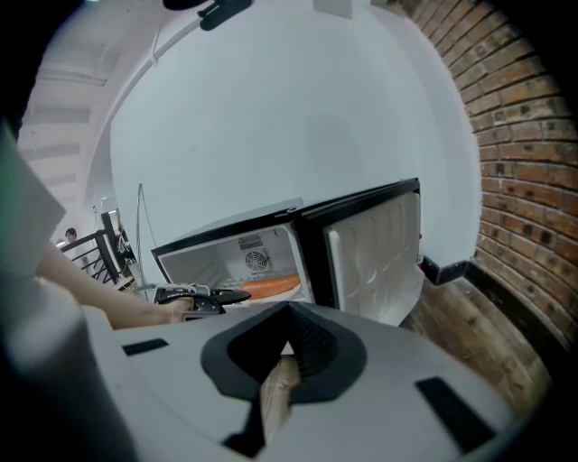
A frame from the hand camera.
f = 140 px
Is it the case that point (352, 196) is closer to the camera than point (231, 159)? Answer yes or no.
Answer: Yes
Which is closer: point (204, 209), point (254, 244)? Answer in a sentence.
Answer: Point (254, 244) is closer to the camera.
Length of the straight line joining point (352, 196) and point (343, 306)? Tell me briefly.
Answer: About 19.5 cm.
